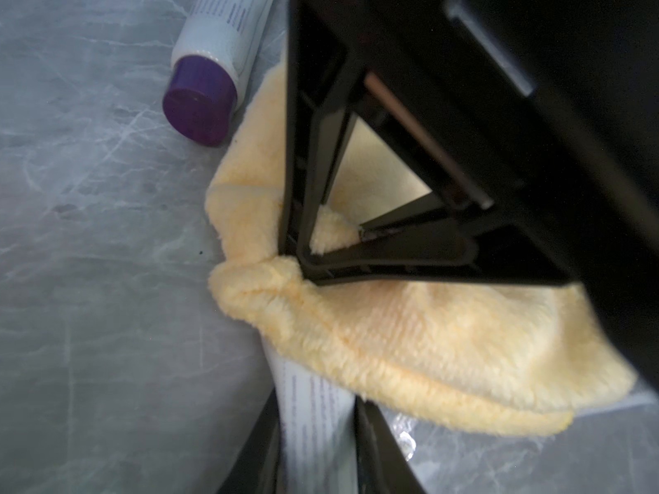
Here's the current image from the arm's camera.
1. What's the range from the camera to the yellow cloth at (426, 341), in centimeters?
It's about 7.9 cm away.
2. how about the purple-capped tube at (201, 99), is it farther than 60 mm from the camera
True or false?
true
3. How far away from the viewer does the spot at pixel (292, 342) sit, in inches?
Depth: 3.3 in.
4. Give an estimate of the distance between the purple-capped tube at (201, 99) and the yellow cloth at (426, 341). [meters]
approx 0.115 m
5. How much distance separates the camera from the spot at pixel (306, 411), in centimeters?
Maybe 8.0 cm.
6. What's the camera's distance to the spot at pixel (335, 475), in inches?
3.1 in or so.
